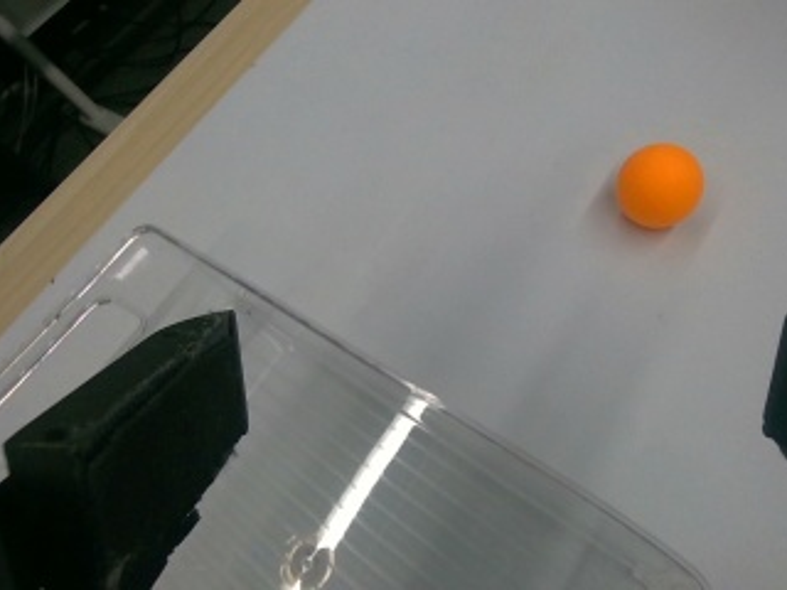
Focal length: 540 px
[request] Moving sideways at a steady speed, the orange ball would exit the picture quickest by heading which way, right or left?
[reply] right
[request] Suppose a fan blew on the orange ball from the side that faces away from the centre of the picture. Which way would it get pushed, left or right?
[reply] left
